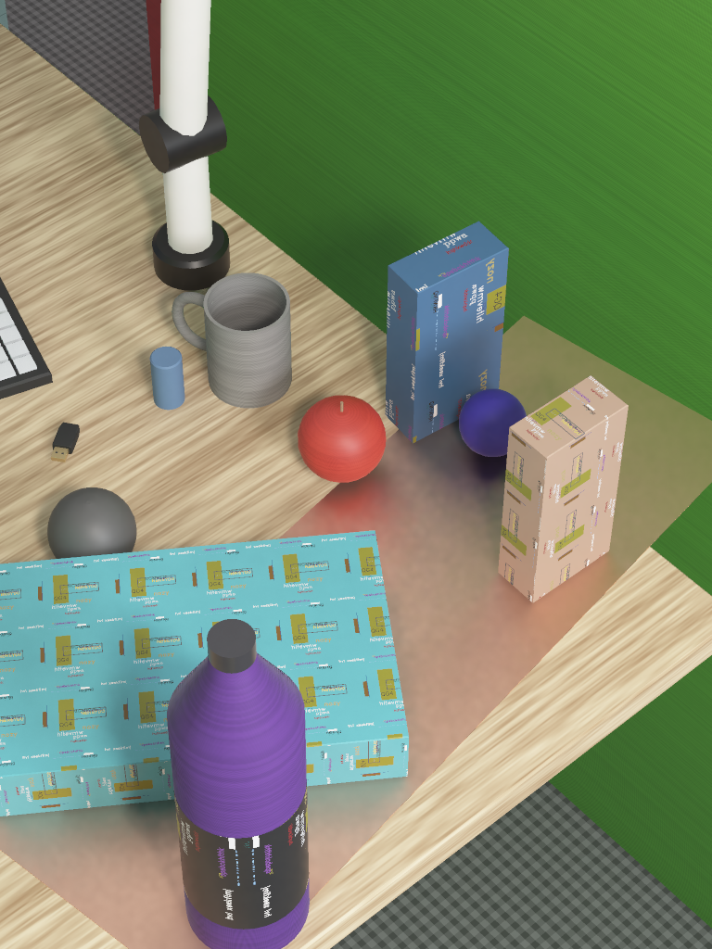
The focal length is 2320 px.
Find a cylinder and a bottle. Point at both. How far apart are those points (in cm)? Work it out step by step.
Cylinder: pixel (167, 377), depth ≈ 193.7 cm
Bottle: pixel (240, 795), depth ≈ 146.8 cm
Offset across the image ≈ 29.7 cm
Depth offset = 193.7 - 146.8 = 46.9 cm
Total distance = sqrt(offset across the image^2 + depth offset^2) = sqrt(29.7^2 + 46.9^2) = 55.5 cm
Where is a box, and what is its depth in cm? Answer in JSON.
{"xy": [444, 329], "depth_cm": 186.3}
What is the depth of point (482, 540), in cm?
187.3
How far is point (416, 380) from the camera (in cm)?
188.6
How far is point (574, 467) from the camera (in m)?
1.738
